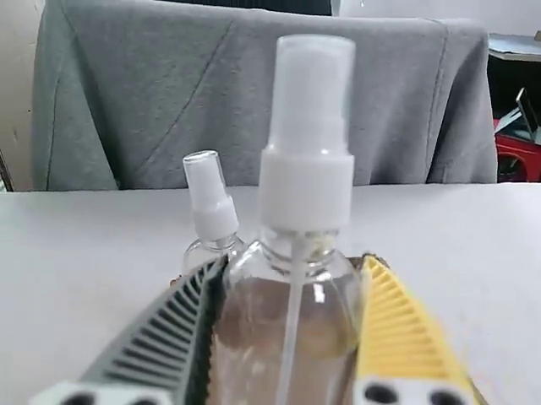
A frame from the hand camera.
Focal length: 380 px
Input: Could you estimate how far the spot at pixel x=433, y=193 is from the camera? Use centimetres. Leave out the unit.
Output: 50.8
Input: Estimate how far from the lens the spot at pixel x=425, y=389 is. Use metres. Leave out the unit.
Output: 0.076
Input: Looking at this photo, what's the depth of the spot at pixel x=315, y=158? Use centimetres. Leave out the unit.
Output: 9.3
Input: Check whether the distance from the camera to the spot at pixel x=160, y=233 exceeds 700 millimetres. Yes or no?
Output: No.
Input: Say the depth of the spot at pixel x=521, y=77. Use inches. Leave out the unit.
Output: 69.1
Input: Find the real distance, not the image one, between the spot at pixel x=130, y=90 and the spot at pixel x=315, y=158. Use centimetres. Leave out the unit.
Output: 36.0
